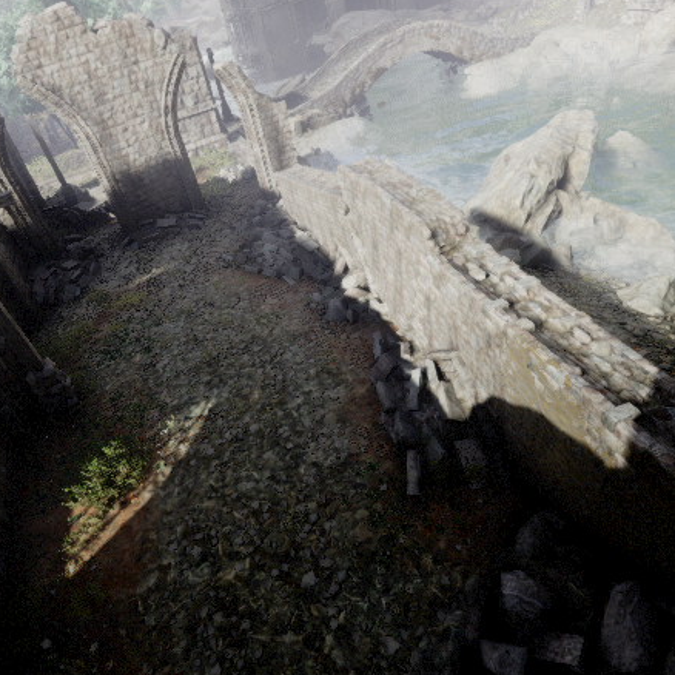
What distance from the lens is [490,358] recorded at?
266 inches

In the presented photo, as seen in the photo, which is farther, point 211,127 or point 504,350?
point 211,127

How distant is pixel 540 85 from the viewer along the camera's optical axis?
32128 millimetres

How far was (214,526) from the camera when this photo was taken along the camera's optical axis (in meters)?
7.46

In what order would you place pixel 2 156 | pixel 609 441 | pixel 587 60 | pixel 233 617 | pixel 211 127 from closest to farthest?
pixel 609 441 < pixel 233 617 < pixel 2 156 < pixel 211 127 < pixel 587 60

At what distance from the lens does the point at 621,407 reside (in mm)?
4906

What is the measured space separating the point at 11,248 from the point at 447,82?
108 feet

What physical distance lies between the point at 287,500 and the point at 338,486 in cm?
82

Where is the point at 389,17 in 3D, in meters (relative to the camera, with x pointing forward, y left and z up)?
(51.21, -5.07, 32.67)

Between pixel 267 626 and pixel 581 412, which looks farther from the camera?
pixel 267 626

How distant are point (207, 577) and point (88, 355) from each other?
7.82 m

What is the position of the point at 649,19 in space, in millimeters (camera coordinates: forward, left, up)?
(32094, -18767, 19340)

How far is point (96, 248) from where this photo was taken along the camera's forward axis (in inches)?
750

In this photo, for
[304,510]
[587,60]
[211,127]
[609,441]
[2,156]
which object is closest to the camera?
[609,441]

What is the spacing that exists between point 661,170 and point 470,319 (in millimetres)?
19268

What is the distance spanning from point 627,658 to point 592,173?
19771 millimetres

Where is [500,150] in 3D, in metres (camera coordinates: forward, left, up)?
(26.76, -8.35, 9.77)

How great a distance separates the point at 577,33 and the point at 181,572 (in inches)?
1580

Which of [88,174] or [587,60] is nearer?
[88,174]

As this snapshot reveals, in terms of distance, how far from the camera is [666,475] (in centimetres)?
440

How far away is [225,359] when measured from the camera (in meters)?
10.9

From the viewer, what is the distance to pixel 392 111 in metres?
35.7

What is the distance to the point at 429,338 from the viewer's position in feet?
28.6
